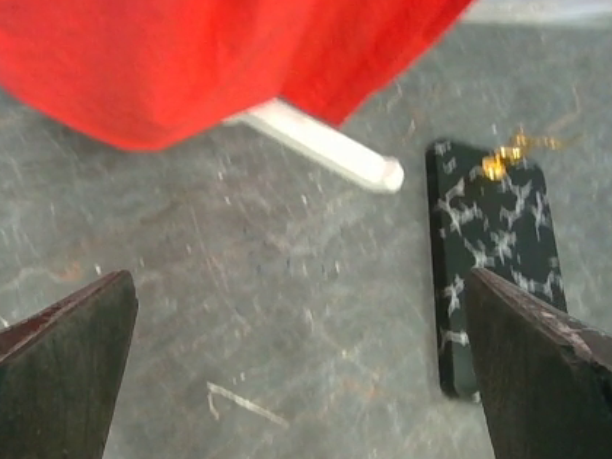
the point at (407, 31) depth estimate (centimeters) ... 33.3
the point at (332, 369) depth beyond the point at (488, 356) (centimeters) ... 34.6
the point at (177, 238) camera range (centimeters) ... 46.9
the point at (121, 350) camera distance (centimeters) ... 13.8
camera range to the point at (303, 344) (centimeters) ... 47.2
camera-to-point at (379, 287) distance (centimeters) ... 51.8
